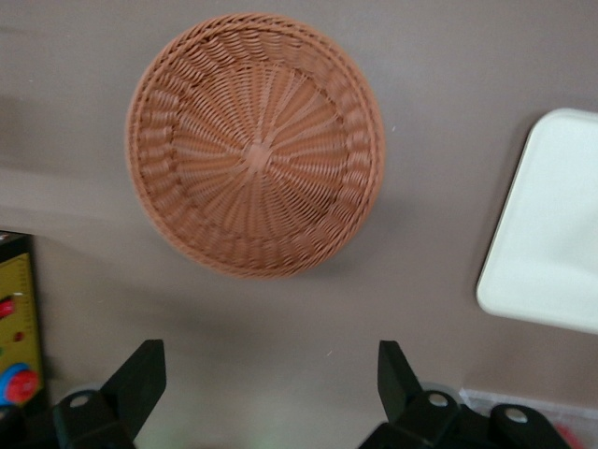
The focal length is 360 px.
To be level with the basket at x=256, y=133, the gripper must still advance 0.307 m.
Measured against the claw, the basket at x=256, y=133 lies left.
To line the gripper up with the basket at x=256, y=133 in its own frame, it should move 0.042 m to the left and 0.121 m up.
